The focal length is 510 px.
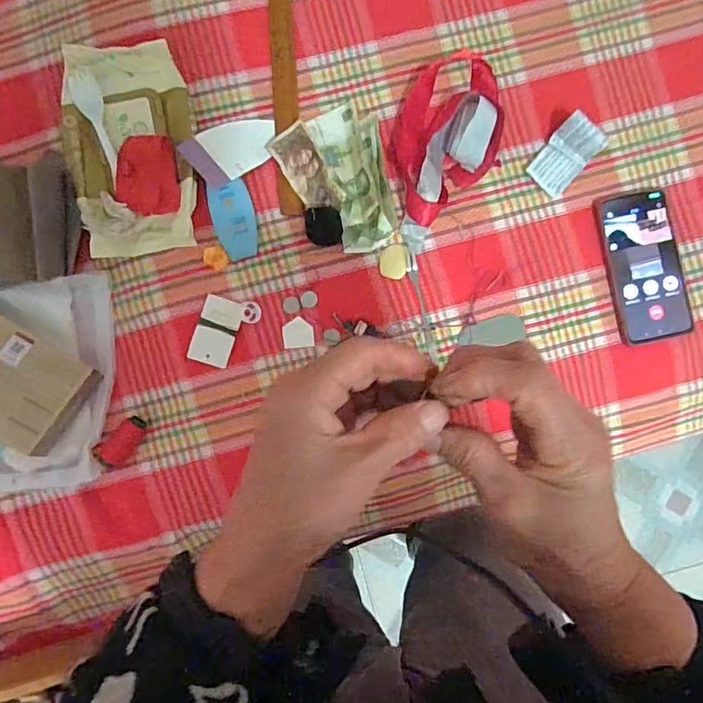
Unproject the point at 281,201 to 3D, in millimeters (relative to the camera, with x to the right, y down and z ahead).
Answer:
(-76, -163, 553)

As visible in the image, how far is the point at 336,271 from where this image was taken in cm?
55.0

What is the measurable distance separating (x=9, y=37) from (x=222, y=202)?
319mm

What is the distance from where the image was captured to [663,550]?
4.288 ft

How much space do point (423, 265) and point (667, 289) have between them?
0.267 m

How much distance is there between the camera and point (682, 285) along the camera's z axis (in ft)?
1.822

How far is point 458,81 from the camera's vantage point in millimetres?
572

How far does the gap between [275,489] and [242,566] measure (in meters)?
0.036

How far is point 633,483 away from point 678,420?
866 millimetres

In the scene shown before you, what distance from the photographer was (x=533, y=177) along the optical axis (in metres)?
0.560

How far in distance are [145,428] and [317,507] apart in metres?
0.372

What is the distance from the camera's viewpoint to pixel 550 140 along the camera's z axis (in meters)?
0.561

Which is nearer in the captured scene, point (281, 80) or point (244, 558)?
point (244, 558)

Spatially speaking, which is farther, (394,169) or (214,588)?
(394,169)

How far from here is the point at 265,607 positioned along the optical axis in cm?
22.8

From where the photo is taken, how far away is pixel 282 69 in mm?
554

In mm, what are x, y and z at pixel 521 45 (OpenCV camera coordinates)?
(191, -344, 573)

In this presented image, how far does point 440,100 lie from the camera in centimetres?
57.0

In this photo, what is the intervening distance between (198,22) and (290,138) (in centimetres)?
16.3

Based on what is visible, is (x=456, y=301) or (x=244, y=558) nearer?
(x=244, y=558)

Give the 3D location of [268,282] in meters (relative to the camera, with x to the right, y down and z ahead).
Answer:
(-0.089, -0.075, 0.551)
